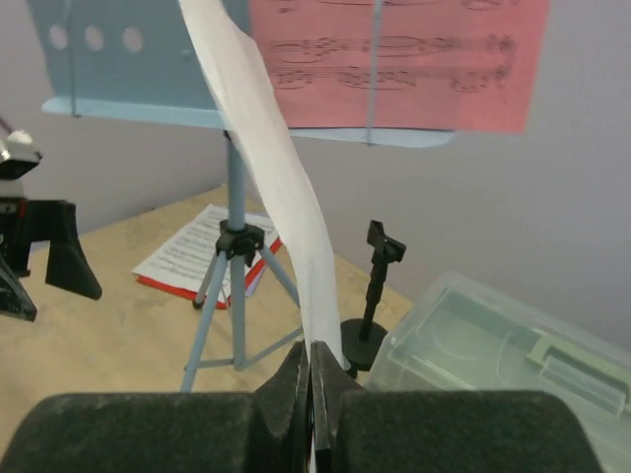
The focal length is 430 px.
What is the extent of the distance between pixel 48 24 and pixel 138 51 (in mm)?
97

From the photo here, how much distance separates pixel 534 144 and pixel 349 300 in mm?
428

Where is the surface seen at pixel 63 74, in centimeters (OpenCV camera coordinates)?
(-25.0, -16.1, 42.3)

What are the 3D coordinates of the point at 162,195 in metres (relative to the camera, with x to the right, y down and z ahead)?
(-0.383, -0.102, 1.069)

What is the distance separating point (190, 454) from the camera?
0.04m

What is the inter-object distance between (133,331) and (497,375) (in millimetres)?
579

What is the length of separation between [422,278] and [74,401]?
828 mm

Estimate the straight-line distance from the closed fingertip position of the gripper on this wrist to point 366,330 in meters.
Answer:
0.60

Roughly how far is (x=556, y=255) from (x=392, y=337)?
0.32 metres

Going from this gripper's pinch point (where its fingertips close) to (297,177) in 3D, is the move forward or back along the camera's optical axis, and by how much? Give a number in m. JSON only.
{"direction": "forward", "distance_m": 0.026}

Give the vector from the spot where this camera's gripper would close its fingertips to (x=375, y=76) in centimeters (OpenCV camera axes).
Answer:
(4.7, -15.9, 18.0)

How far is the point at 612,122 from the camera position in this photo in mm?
538

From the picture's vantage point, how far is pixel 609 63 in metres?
0.53

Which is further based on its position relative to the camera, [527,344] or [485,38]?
[527,344]

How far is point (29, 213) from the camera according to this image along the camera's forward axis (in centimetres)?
47.1

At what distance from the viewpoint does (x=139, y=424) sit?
1.25 inches

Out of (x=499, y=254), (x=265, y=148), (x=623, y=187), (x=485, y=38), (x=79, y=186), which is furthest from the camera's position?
(x=79, y=186)

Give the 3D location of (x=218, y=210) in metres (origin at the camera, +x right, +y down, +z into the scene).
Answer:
(-0.242, -0.065, 1.069)

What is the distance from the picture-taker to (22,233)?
1.538 feet

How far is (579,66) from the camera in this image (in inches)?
21.70

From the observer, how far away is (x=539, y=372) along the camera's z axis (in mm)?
466

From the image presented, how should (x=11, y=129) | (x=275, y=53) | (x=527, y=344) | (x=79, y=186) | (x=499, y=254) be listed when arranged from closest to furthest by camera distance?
1. (x=275, y=53)
2. (x=527, y=344)
3. (x=499, y=254)
4. (x=11, y=129)
5. (x=79, y=186)

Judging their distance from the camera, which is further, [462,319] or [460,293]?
[460,293]

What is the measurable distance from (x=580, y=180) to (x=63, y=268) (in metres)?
0.68

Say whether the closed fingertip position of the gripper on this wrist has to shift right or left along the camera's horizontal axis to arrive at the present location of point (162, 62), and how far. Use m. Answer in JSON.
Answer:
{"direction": "left", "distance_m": 0.135}

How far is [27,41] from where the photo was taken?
734 mm

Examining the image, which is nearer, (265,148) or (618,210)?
(265,148)
